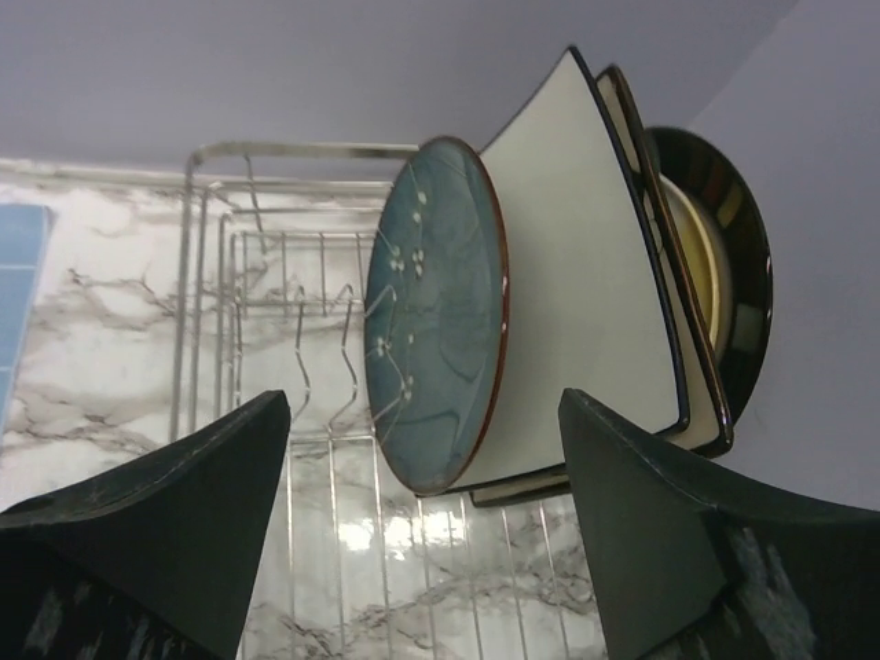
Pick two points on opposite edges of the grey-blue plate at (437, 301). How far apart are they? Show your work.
True span ≈ 20.0 cm
Edges: (436, 139), (436, 492)
Apparent span = 492 - 139 = 353 px
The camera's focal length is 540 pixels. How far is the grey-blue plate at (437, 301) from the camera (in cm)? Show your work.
Depth = focal length × true span / apparent span = 540 × 20.0 / 353 = 30.6 cm
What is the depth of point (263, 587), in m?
0.364
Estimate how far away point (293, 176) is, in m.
0.490
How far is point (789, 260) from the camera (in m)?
0.369
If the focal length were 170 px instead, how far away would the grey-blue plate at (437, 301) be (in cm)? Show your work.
Depth = focal length × true span / apparent span = 170 × 20.0 / 353 = 9.6 cm
